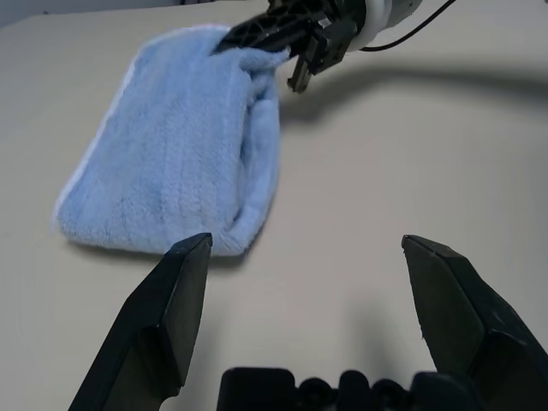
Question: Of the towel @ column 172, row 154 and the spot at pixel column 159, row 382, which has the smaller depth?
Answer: Looks like the spot at pixel column 159, row 382.

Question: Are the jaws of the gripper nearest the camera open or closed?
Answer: Open

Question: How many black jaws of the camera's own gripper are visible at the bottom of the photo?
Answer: Two

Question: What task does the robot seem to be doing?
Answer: It seems to be folding or handling a blue towel on a table.

